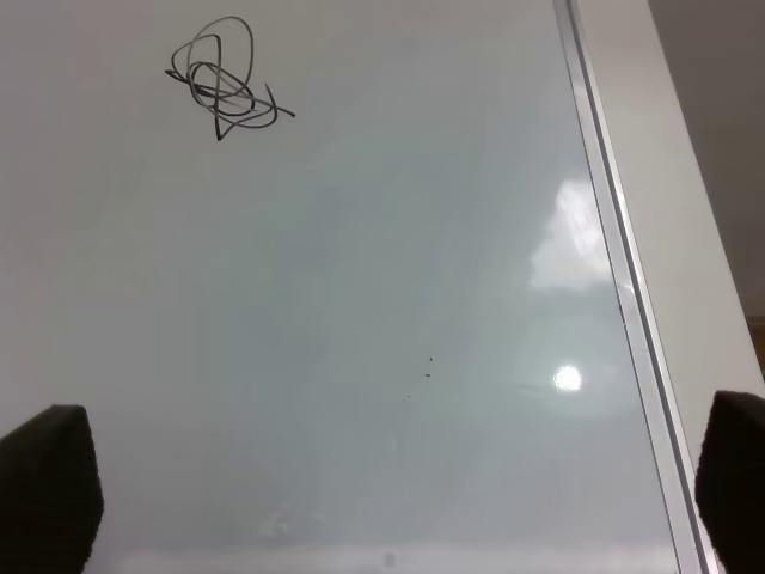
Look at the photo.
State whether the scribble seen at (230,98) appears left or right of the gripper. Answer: left
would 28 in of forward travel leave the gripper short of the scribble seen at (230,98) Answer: no
